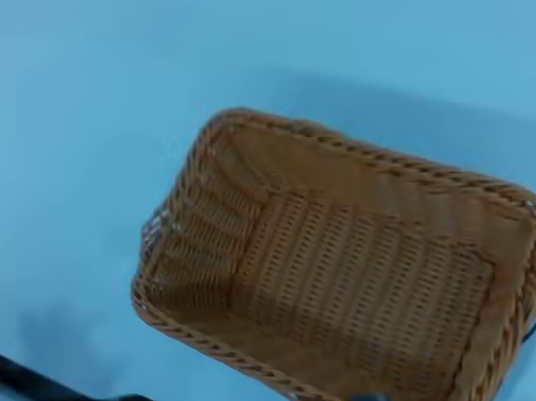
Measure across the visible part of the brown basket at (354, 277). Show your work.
Physical size ≈ 31.2 cm
Edge pixels: (174, 187), (519, 347)
Size in the image = √((519 - 174)² + (347 - 187)²) = 380 px
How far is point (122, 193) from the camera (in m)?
0.734
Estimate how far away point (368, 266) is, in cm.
60.5
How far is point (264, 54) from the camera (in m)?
0.687
